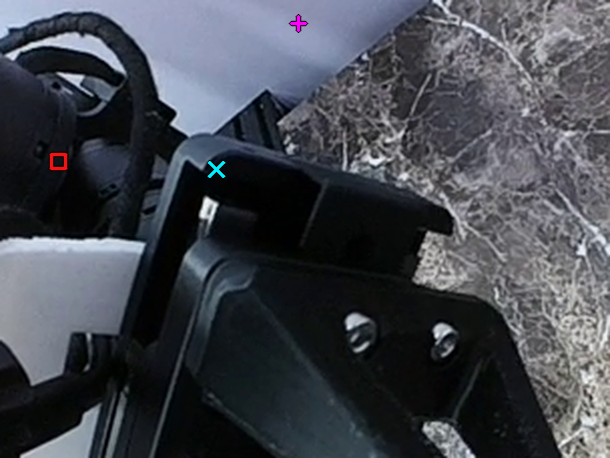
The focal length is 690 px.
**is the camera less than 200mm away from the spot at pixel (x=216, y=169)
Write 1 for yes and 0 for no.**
1

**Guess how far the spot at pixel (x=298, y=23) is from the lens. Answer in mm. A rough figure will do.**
635mm

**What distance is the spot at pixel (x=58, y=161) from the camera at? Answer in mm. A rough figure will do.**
169mm

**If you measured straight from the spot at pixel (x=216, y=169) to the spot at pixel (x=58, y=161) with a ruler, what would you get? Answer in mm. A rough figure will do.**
71mm

